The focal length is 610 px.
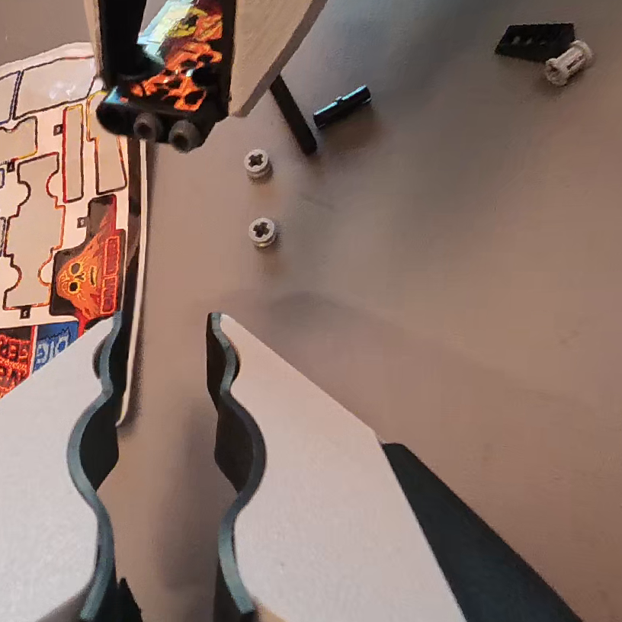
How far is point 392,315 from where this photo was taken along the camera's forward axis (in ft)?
0.55

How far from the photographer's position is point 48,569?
0.07m

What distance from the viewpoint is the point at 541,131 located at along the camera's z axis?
0.18 m

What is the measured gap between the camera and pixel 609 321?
15.9 cm

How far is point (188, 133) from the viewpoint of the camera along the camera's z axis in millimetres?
114

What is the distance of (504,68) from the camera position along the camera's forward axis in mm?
190

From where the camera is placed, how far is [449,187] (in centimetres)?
17.9

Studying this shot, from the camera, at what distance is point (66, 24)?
0.23m
